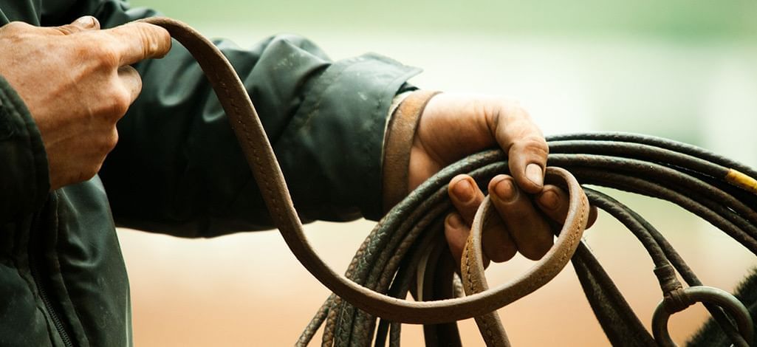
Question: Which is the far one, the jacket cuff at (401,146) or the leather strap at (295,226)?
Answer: The jacket cuff

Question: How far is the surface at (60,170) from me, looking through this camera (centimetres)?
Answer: 69.4 cm

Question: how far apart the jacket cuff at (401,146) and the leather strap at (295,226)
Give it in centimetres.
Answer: 18.0 cm

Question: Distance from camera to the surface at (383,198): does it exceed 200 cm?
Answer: No

